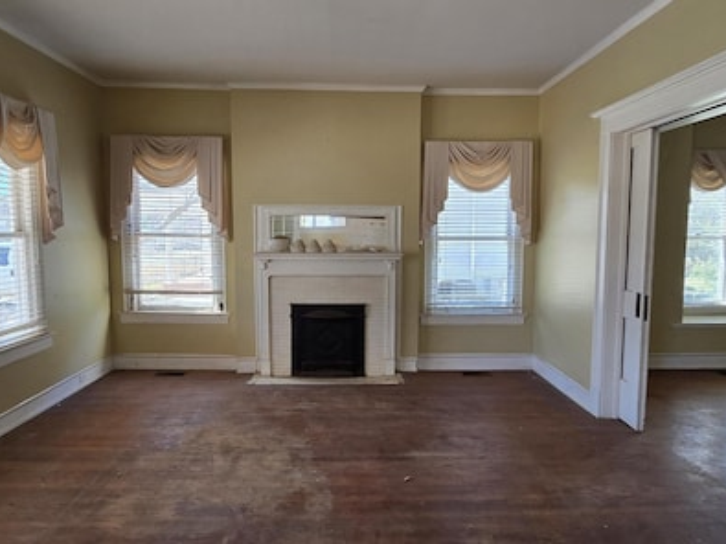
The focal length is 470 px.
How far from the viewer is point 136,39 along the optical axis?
3.45 meters

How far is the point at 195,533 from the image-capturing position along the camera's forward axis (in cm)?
222

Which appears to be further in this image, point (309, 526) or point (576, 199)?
point (576, 199)

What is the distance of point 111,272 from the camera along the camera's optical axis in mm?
4654

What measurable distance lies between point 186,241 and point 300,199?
1.22 m

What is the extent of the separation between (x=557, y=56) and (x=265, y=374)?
12.3 ft

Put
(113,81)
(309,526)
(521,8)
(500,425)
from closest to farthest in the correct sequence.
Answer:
(309,526), (521,8), (500,425), (113,81)

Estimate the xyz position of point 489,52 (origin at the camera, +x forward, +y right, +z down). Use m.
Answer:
(3.67, 0.98, -1.70)

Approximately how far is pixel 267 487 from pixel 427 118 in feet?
11.8

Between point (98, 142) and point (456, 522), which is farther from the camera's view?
point (98, 142)

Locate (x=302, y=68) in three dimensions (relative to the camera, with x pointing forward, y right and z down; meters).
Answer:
(4.03, -0.51, -1.73)

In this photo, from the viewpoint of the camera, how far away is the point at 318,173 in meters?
4.53

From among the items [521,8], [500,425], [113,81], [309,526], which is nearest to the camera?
[309,526]

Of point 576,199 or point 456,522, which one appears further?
point 576,199

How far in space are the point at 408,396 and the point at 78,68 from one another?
157 inches

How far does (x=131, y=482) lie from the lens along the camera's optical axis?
105 inches

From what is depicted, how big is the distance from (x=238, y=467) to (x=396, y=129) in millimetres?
3228

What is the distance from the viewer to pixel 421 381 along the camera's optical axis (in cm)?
450

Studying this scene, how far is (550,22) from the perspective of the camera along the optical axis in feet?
10.4

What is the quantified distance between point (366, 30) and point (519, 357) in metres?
3.41

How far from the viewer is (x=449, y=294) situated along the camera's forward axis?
4872 mm

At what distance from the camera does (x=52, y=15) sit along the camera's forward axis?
3.06 meters

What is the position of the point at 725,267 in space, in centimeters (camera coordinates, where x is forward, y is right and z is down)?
(502, 382, -5)
